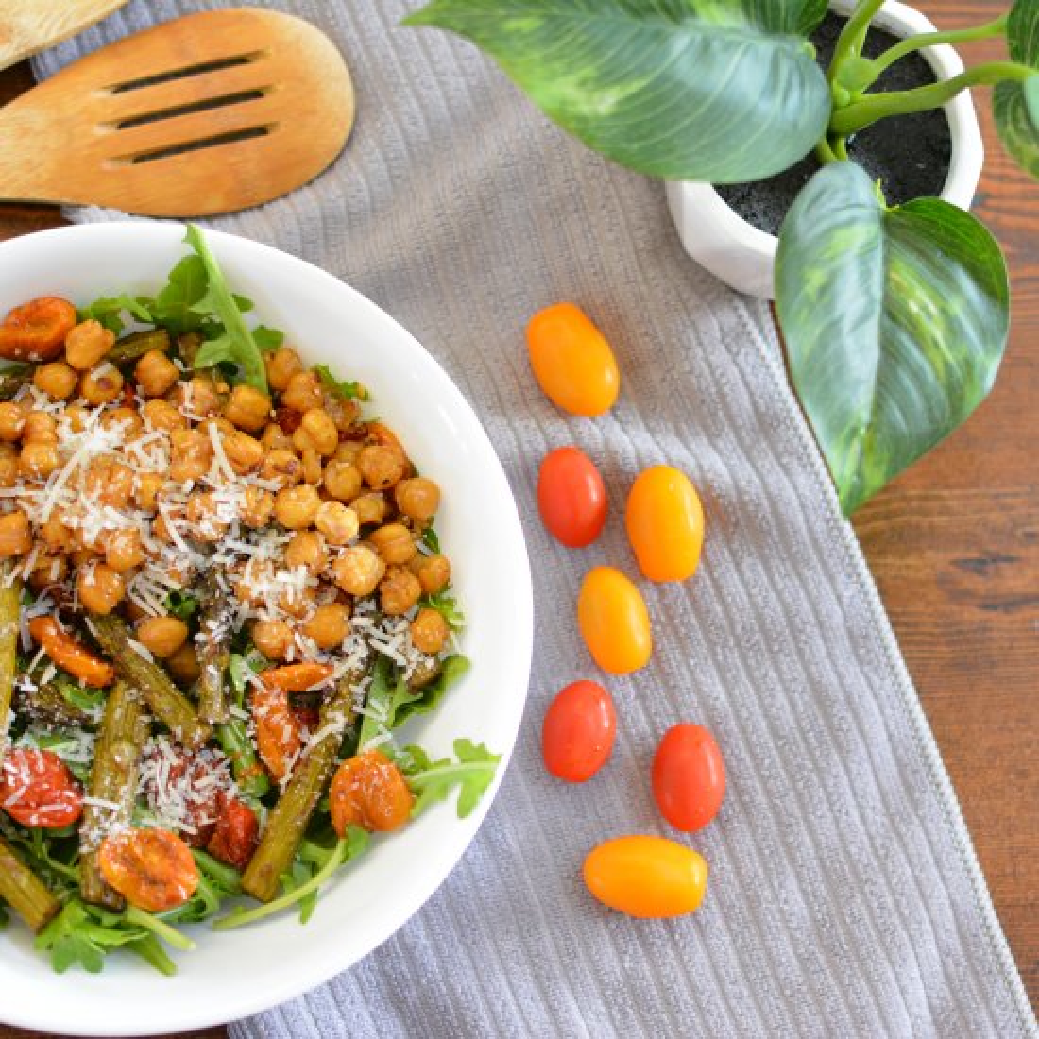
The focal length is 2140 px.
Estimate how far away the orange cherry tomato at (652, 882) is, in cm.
57.7
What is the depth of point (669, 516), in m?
0.58
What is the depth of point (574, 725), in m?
0.58
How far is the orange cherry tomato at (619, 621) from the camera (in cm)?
58.2
